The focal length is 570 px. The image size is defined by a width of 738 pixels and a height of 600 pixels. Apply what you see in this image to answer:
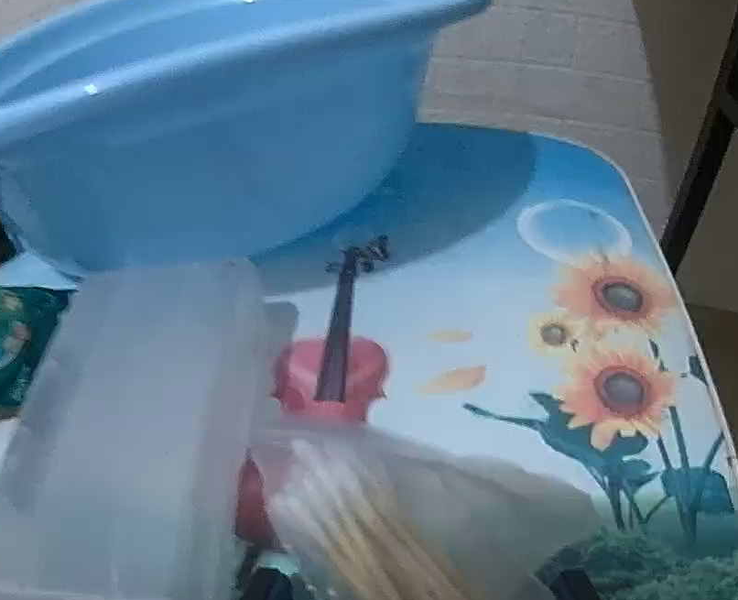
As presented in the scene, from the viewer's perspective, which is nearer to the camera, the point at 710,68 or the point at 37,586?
the point at 37,586

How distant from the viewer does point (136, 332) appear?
0.481 feet

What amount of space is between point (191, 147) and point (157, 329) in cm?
5.3

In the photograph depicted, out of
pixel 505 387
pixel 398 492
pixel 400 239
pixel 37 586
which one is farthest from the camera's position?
pixel 400 239

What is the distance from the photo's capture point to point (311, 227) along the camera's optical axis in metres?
0.21

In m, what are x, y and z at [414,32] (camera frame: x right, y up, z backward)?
(0.011, 0.076, -0.145)

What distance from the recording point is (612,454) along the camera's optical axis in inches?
5.62

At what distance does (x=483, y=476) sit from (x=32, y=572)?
4.49 inches

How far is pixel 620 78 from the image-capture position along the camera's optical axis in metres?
0.64

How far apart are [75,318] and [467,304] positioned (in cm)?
12.8

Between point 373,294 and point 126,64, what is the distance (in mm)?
230

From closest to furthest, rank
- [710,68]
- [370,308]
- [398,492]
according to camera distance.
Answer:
[398,492], [370,308], [710,68]

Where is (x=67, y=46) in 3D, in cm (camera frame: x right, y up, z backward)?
(-17.4, 15.8, -27.2)

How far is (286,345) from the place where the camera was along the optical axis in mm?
181

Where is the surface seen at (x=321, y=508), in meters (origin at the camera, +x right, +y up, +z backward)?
(-0.012, -0.051, -0.132)

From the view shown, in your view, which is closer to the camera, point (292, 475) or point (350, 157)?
point (292, 475)

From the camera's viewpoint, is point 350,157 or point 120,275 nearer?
point 120,275

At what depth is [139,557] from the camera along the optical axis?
98 millimetres

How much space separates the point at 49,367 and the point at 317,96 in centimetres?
10.9

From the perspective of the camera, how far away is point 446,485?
138mm

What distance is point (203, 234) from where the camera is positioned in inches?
7.23

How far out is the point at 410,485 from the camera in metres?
0.14

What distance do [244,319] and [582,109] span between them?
2.181 ft
